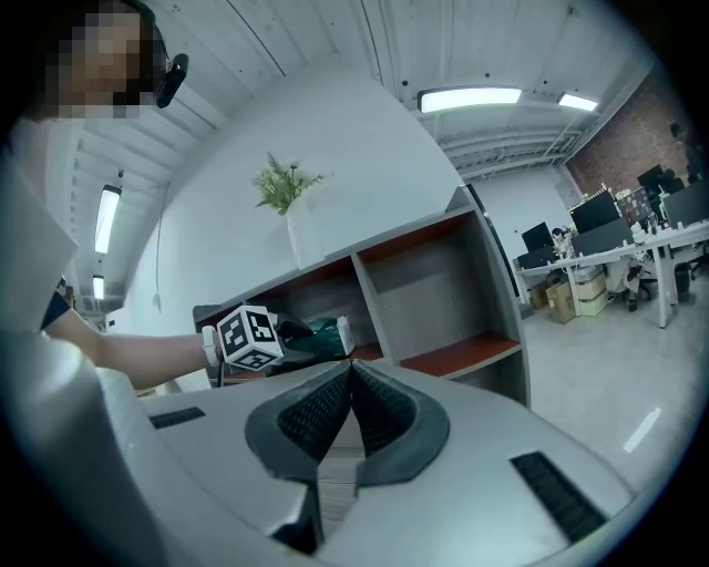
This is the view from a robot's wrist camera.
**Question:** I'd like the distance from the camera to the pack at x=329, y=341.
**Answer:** Close to 358 mm.

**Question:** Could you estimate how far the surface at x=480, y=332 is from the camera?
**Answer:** 357 mm or so.

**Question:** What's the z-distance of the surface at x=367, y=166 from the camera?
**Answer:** The surface at x=367, y=166 sits about 465 mm away.

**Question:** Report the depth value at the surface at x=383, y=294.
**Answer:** That's 428 mm.

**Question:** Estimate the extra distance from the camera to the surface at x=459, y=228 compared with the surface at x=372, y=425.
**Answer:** I'd say 264 mm.

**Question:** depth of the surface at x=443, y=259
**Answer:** Around 394 mm.

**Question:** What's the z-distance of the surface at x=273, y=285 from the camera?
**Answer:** That's 367 mm.

